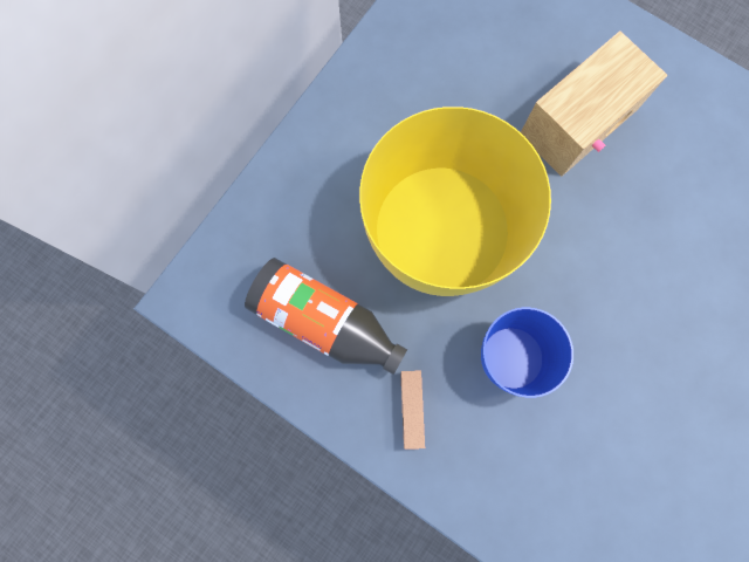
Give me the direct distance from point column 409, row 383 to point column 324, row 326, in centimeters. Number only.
10.8
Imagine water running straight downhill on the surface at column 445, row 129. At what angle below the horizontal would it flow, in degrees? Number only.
84
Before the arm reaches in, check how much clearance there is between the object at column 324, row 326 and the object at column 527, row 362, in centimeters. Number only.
7.4
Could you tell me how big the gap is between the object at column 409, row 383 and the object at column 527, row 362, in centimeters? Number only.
6.3
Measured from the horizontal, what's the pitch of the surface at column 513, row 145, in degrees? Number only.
86
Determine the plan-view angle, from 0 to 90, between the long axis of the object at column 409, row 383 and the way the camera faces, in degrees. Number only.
2
